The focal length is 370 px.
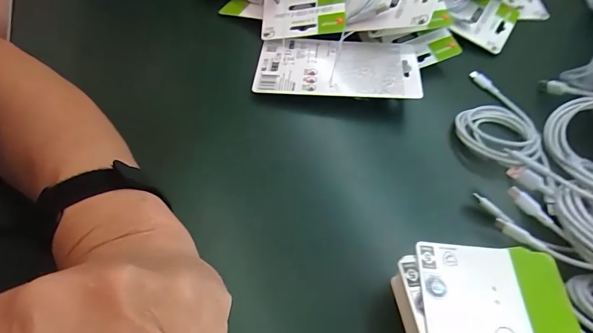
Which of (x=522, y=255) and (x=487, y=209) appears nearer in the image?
(x=522, y=255)

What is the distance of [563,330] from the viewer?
0.234 m

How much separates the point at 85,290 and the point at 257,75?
1.100ft

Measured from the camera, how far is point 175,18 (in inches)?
48.32

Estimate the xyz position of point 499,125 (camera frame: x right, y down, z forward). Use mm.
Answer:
(213, -43, 391)

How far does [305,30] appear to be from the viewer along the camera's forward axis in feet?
1.441

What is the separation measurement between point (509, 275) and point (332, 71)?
264 mm

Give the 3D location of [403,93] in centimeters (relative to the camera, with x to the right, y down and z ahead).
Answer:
(10.9, -7.4, 37.8)

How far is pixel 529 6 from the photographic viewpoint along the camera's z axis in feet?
1.611

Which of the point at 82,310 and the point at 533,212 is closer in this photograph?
the point at 82,310

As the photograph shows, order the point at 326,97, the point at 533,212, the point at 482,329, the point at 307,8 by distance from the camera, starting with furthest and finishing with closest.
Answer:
1. the point at 307,8
2. the point at 326,97
3. the point at 533,212
4. the point at 482,329

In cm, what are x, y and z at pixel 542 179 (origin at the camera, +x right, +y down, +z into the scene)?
(21.7, 1.1, 32.8)

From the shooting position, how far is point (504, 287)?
24.9 centimetres

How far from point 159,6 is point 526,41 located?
1.032 meters

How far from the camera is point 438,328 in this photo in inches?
9.17

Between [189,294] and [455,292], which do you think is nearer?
[189,294]

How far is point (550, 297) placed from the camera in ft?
0.807

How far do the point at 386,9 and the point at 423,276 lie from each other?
0.946 ft

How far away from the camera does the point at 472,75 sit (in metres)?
0.425

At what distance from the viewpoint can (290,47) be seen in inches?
17.48

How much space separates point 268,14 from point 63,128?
27.4 centimetres

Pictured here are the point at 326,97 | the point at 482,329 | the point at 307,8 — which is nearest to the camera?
the point at 482,329
